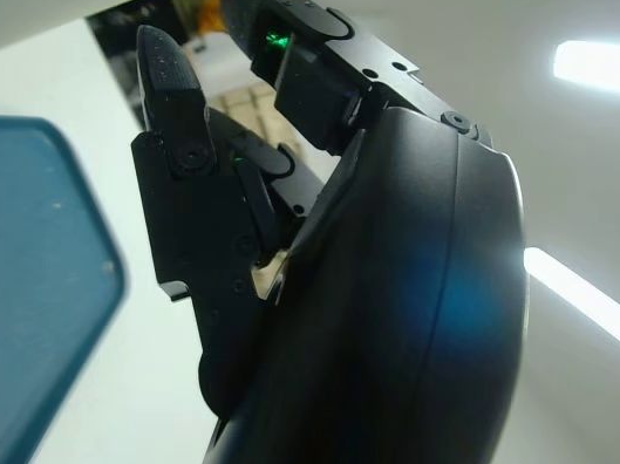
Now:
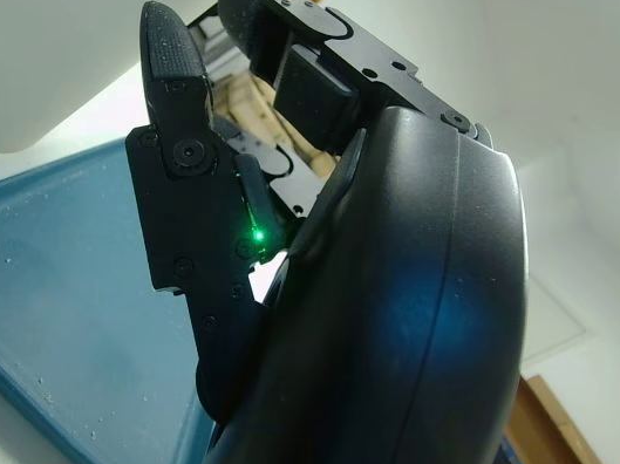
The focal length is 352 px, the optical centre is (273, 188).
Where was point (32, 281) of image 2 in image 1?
out of view
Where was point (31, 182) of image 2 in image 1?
out of view
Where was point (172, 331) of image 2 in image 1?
[24, 334]
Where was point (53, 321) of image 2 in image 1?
out of view
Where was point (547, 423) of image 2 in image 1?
out of view
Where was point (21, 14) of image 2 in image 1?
out of view
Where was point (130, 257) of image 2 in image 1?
out of view
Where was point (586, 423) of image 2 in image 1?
out of view
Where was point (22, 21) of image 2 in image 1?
out of view
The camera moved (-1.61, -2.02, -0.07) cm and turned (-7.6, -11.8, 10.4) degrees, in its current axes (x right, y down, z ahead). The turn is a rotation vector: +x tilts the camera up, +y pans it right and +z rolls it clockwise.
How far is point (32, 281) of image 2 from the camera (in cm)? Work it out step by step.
Match in image 1: out of view, so can't triangulate
Depth by eye ~ 17.1 cm
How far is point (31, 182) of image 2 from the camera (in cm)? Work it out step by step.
Match in image 1: out of view, so can't triangulate
Depth by eye ~ 19.7 cm
